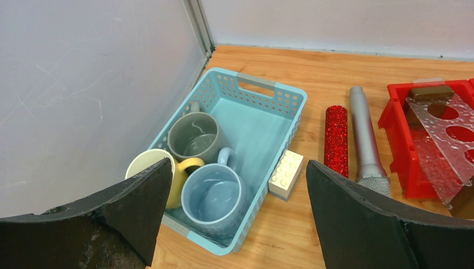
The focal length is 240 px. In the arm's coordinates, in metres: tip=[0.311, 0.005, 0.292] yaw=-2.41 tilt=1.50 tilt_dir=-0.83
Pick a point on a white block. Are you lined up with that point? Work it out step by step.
White block: at (285, 174)
Spot straight below the gripper: (269, 248)
Gap right in the picture ~ 0.034 m
Gap up in the picture ~ 0.095 m
Picture right, in the arm's axes = (cos(yaw), sin(yaw)) = (cos(-2.41), sin(-2.41)) = (-0.744, -0.668)
Picture up, in the arm's axes = (-sin(yaw), cos(yaw)) = (0.668, -0.744)
Move = gap right * picture right + gap up * picture up = 0.034 * (-0.744, -0.668) + 0.095 * (0.668, -0.744) = (0.038, -0.093) m
Target = tip + move = (0.311, 0.005) + (0.038, -0.093) = (0.349, -0.088) m
Length of the move = sqrt(0.038**2 + (-0.093)**2) = 0.100 m
Lined up (within 0.02 m)? 0.100 >= 0.02, so no
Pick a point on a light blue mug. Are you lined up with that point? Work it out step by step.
Light blue mug: at (216, 197)
Spot straight below the gripper: (269, 248)
Gap right in the picture ~ -0.089 m
Gap up in the picture ~ 0.085 m
Picture right, in the arm's axes = (cos(yaw), sin(yaw)) = (cos(-2.41), sin(-2.41)) = (-0.744, -0.668)
Picture up, in the arm's axes = (-sin(yaw), cos(yaw)) = (0.668, -0.744)
Move = gap right * picture right + gap up * picture up = -0.089 * (-0.744, -0.668) + 0.085 * (0.668, -0.744) = (0.123, -0.004) m
Target = tip + move = (0.311, 0.005) + (0.123, -0.004) = (0.434, 0.001) m
Length of the move = sqrt(0.123**2 + (-0.004)**2) = 0.123 m
Lined up (within 0.02 m)? 0.123 >= 0.02, so no
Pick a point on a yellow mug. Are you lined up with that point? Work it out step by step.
Yellow mug: at (150, 156)
Spot straight below the gripper: (269, 248)
Gap right in the picture ~ -0.175 m
Gap up in the picture ~ 0.121 m
Picture right, in the arm's axes = (cos(yaw), sin(yaw)) = (cos(-2.41), sin(-2.41)) = (-0.744, -0.668)
Picture up, in the arm's axes = (-sin(yaw), cos(yaw)) = (0.668, -0.744)
Move = gap right * picture right + gap up * picture up = -0.175 * (-0.744, -0.668) + 0.121 * (0.668, -0.744) = (0.211, 0.027) m
Target = tip + move = (0.311, 0.005) + (0.211, 0.027) = (0.522, 0.032) m
Length of the move = sqrt(0.211**2 + 0.027**2) = 0.213 m
Lined up (within 0.02 m)? 0.213 >= 0.02, so no
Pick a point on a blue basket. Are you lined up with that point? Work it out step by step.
Blue basket: at (257, 117)
Spot straight below the gripper: (269, 248)
Gap right in the picture ~ -0.010 m
Gap up in the picture ~ 0.251 m
Picture right, in the arm's axes = (cos(yaw), sin(yaw)) = (cos(-2.41), sin(-2.41)) = (-0.744, -0.668)
Picture up, in the arm's axes = (-sin(yaw), cos(yaw)) = (0.668, -0.744)
Move = gap right * picture right + gap up * picture up = -0.010 * (-0.744, -0.668) + 0.251 * (0.668, -0.744) = (0.175, -0.180) m
Target = tip + move = (0.311, 0.005) + (0.175, -0.180) = (0.486, -0.175) m
Length of the move = sqrt(0.175**2 + (-0.180)**2) = 0.251 m
Lined up (within 0.02 m)? 0.251 >= 0.02, so no
